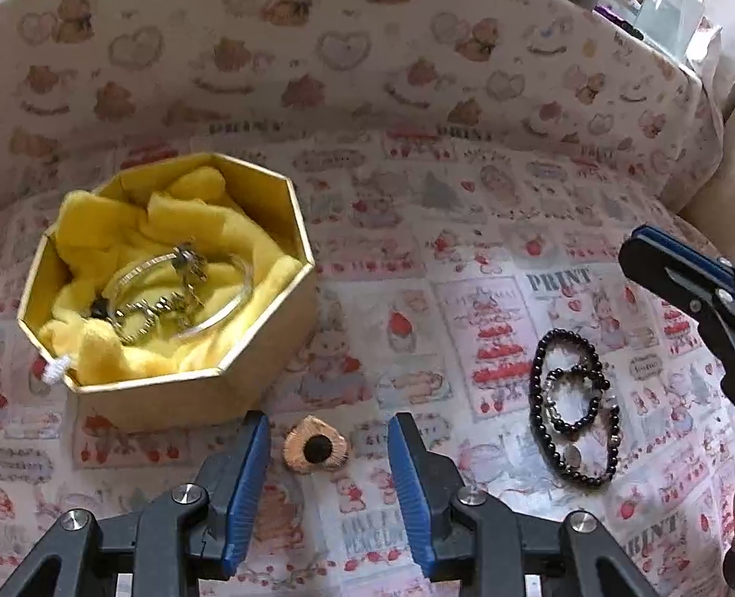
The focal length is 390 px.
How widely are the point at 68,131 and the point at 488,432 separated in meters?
0.320

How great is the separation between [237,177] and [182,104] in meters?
0.108

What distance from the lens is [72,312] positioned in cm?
12.0

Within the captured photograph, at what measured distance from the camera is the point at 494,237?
0.224 metres

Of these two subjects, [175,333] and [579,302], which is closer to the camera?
[175,333]

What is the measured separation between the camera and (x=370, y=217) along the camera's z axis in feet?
0.695

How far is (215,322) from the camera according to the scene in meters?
0.126

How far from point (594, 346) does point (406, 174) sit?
0.507 feet

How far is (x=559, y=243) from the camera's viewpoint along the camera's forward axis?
9.17 inches

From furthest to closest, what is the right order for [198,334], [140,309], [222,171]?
[222,171], [140,309], [198,334]

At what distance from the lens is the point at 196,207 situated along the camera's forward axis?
0.154 metres

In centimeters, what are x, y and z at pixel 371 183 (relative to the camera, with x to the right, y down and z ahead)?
(0.4, -6.9, 22.6)

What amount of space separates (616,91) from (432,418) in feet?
1.135

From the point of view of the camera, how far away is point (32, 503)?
0.098 meters

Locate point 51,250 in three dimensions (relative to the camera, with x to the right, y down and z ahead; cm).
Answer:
(-14.1, -2.5, 12.9)

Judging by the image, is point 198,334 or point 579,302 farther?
point 579,302

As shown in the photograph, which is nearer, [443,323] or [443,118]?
[443,323]

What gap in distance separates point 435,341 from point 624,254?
0.095 m

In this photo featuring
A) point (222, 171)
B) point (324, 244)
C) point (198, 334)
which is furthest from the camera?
point (324, 244)

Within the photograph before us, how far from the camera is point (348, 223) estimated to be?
8.13 inches

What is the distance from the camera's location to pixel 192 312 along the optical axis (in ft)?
0.490

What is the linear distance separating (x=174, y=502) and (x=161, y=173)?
0.510 feet

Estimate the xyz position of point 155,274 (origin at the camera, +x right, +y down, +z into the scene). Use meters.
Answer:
(-0.095, -0.012, 0.155)
